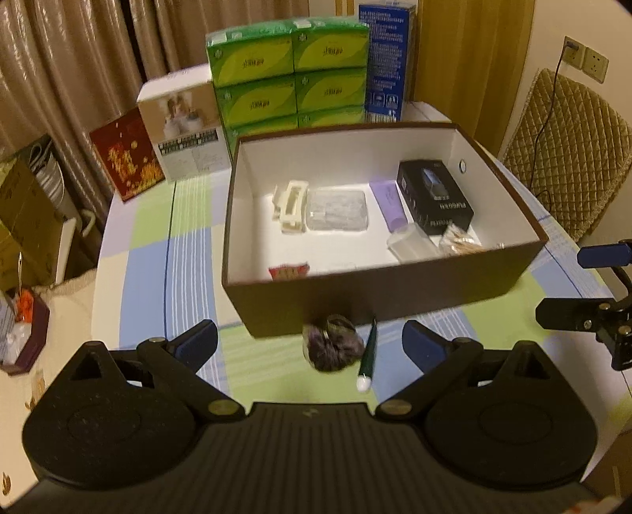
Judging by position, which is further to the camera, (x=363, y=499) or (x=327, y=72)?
(x=327, y=72)

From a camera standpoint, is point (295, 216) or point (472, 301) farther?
point (295, 216)

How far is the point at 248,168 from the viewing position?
1.411 feet

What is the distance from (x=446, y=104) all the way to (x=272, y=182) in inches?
22.03

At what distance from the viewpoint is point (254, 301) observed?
0.26 meters

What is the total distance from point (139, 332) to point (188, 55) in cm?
120.0

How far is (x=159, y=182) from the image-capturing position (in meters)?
0.52

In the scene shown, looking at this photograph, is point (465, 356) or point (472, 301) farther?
point (472, 301)

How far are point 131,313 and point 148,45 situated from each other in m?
1.19

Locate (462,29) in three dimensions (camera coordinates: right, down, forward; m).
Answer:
(0.363, -0.537, 0.481)

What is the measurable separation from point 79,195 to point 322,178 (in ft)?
4.92

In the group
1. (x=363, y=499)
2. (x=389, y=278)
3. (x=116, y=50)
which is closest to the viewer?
(x=363, y=499)

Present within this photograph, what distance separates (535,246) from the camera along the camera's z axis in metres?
0.25

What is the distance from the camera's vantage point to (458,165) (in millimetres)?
423

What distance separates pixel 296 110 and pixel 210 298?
0.35m

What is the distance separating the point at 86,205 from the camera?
1.28 metres

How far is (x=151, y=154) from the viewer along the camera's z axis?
465mm

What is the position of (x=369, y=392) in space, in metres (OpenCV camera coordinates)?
(0.062, 0.149, 0.287)

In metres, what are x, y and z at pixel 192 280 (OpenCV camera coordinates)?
(-0.164, 0.038, 0.384)

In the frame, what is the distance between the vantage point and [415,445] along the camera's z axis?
4.8cm

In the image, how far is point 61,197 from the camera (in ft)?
3.32

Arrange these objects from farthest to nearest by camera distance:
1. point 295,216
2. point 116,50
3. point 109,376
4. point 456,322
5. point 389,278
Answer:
point 116,50 → point 295,216 → point 456,322 → point 389,278 → point 109,376

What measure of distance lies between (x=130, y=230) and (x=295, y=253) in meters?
0.30
